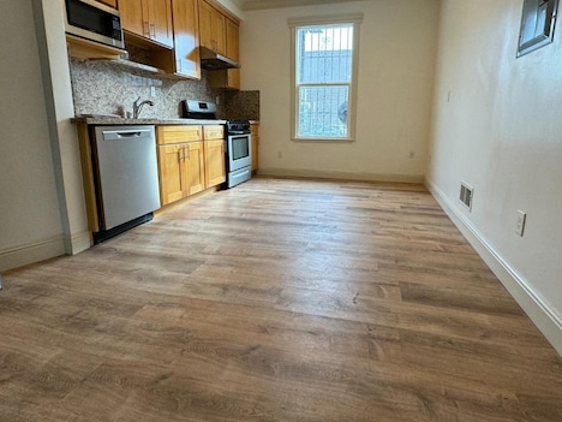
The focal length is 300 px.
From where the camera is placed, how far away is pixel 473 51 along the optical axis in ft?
7.51

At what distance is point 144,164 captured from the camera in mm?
2583

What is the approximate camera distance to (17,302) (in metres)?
1.63

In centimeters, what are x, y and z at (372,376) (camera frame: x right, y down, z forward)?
(33, 57, 111)

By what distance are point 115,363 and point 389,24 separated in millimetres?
4685

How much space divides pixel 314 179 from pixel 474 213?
8.90 ft

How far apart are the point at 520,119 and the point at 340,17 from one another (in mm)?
3451

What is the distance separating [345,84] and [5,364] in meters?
4.49

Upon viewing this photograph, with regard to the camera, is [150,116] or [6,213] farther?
[150,116]

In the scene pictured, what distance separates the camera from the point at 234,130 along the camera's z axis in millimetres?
4049

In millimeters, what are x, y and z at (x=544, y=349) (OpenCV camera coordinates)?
(1056, 543, 1203)

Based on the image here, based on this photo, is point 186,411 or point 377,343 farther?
point 377,343

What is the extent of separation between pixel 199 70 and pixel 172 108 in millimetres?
606

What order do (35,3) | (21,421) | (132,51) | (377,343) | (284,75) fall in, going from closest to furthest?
(21,421)
(377,343)
(35,3)
(132,51)
(284,75)

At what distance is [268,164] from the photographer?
5.03 meters

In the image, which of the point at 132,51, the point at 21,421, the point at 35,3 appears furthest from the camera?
the point at 132,51

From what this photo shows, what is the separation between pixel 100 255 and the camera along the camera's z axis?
7.00 feet

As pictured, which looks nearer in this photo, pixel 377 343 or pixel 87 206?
pixel 377 343

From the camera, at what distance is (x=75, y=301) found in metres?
1.61

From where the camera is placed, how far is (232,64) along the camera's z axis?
4.14 metres

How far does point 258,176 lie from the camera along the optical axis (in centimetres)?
499

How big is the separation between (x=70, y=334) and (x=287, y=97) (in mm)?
4115

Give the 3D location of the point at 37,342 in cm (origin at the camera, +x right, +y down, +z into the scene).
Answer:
(-98, 52, 134)
